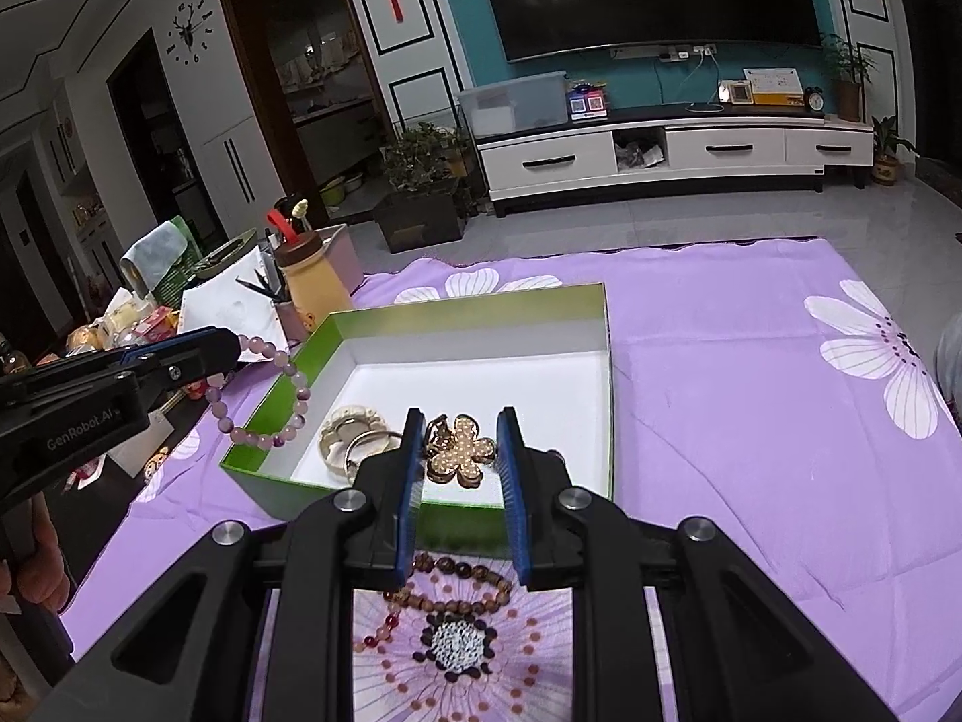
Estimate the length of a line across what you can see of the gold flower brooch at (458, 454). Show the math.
True size ≈ 2.0 cm
Opposite edges: (455, 479), (465, 414)
Size in pixels = √((465 - 455)² + (479 - 414)²) = 66 px
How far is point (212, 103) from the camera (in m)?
2.220
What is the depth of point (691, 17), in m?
1.318
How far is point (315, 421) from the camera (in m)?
0.375
